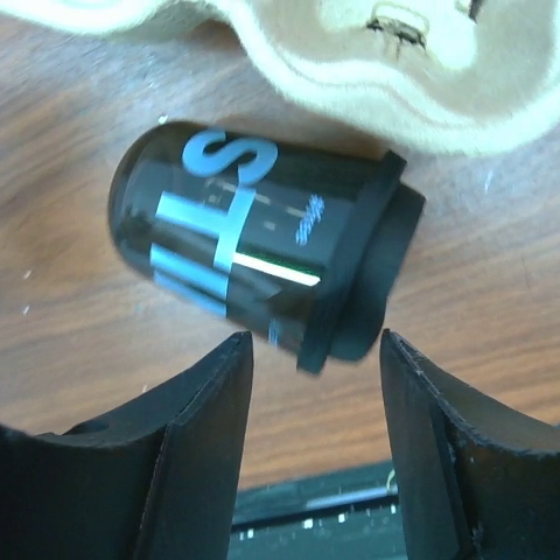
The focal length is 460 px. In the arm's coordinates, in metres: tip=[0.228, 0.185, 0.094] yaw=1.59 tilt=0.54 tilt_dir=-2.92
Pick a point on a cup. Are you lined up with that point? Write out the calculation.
Cup: pixel (251, 250)
Where the gripper would land: (315, 342)
Gap right in the picture ≈ -0.020 m
Gap up in the picture ≈ 0.028 m
Picture right, in the arm's axes = (cos(yaw), sin(yaw)) = (cos(1.59), sin(1.59)) = (-0.019, 1.000)
Picture up, in the arm's axes = (-sin(yaw), cos(yaw)) = (-1.000, -0.019)
Move = gap right × picture right + gap up × picture up = -0.020 × (-0.019, 1.000) + 0.028 × (-1.000, -0.019) = (-0.028, -0.021) m
Goal = tip + move = (0.228, 0.185) + (-0.028, -0.021) = (0.200, 0.164) m
Distance to move = √((-0.028)² + (-0.021)²) = 0.035 m
Lined up (within 0.02 m)? 0.035 ≥ 0.02, so no
